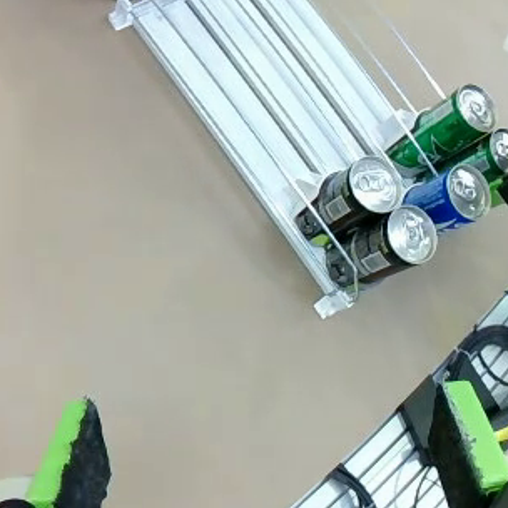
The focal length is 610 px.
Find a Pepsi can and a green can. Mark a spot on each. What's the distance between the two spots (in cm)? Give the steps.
Pepsi can: at (453, 198), depth ~ 50.2 cm
Green can: at (450, 126), depth ~ 55.2 cm
Difference across the image ~ 7.6 cm
Depth difference = 55.2 - 50.2 = 5.0 cm
Distance = sqrt(difference across the image**2 + depth difference**2) = sqrt(7.6**2 + 5.0**2) = 9.1 cm
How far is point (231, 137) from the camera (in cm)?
60.1
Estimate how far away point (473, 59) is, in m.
0.766
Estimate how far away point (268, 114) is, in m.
0.622
